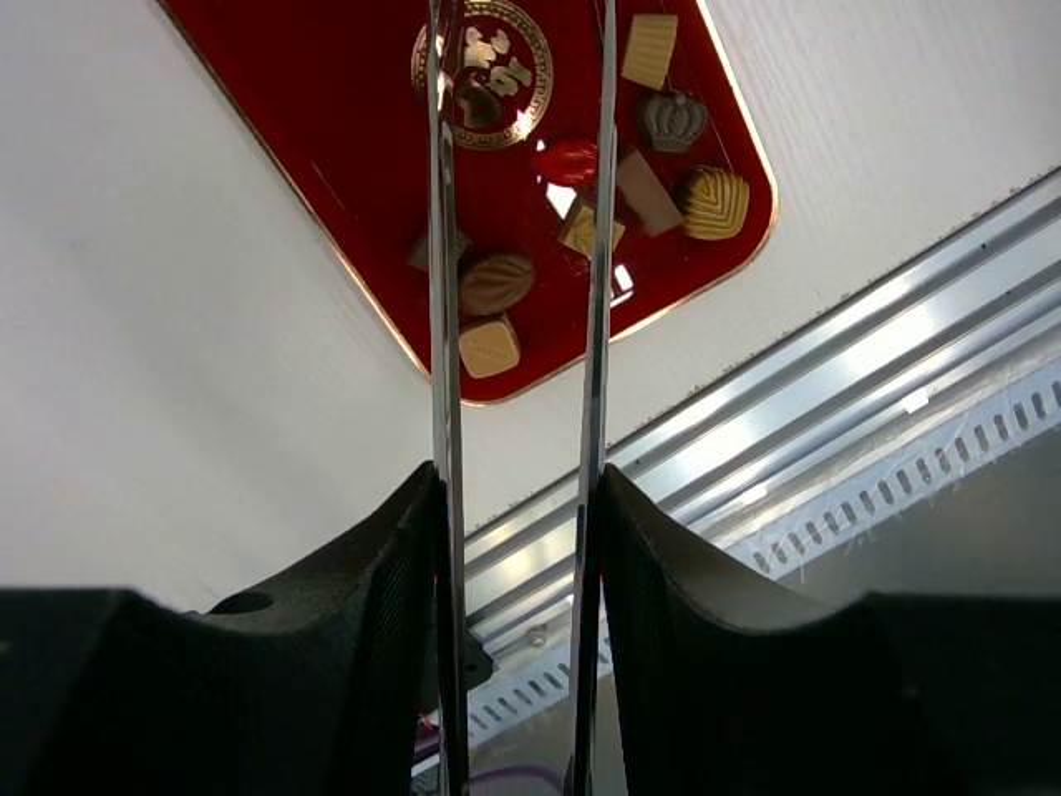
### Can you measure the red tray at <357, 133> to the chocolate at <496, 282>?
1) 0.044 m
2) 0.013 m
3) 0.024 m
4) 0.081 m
4) 0.081 m

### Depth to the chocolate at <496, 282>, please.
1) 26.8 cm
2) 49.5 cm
1) 26.8 cm

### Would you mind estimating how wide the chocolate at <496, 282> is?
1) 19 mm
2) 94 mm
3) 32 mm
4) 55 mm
3) 32 mm

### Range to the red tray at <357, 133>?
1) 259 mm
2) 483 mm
1) 259 mm

